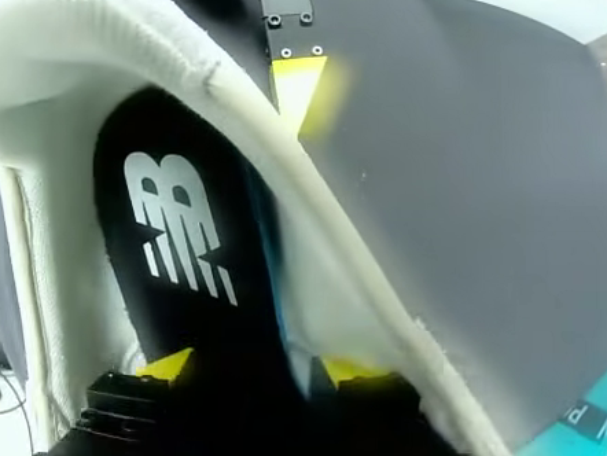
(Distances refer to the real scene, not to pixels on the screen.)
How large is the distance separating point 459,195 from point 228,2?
0.17 meters

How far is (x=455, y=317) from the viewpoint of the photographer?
144 mm

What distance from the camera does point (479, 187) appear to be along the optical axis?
14.2 cm

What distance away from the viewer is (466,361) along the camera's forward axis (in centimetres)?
14.7

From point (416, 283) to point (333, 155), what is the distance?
7.6cm

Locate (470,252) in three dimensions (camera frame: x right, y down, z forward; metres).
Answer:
(0.094, 0.012, 0.143)

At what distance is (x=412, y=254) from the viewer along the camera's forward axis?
139 mm

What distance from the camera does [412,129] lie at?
13.7 cm

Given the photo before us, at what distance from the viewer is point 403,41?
5.32 inches

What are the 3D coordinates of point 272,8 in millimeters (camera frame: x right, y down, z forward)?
(-8, -85, 88)

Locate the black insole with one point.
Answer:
(177, 228)

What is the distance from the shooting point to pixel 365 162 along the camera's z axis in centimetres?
13.5

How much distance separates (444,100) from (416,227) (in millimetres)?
74

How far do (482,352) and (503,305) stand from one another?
1.26 inches

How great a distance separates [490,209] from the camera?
5.66 inches
